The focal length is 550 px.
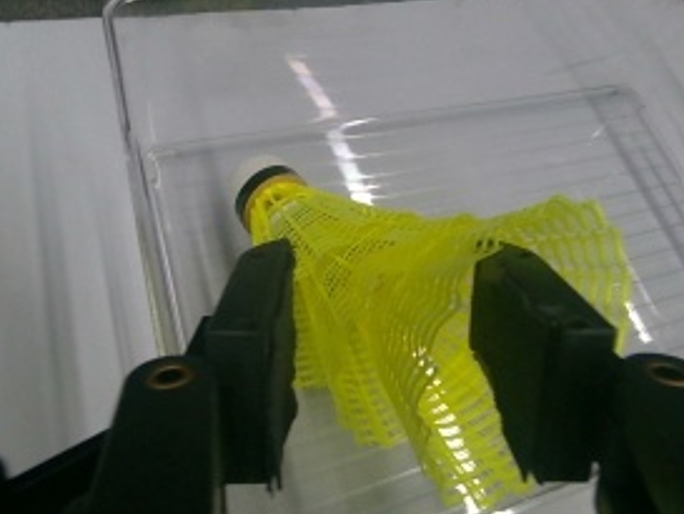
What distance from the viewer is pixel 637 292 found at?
0.772ft

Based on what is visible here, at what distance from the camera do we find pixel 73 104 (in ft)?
0.71

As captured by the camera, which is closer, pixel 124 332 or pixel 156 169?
pixel 124 332

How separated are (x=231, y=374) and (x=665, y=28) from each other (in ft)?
1.16

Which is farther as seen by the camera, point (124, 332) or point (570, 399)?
point (124, 332)

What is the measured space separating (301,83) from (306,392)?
13.6 centimetres

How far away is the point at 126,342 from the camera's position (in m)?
0.18

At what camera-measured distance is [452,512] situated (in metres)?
0.18

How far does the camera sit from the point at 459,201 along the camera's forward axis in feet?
0.78

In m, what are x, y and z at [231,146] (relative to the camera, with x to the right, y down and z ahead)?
(-0.045, -0.046, 0.224)

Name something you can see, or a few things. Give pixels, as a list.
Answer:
- clear plastic tray [184,6]

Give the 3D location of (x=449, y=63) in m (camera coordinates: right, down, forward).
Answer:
(0.054, -0.096, 0.270)

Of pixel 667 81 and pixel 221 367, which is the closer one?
pixel 221 367

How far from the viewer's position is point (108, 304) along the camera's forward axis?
189mm

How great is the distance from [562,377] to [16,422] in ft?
0.54

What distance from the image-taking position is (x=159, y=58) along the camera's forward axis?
0.23 meters

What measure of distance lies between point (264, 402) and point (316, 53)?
0.21 meters

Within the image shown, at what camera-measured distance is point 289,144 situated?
230 mm
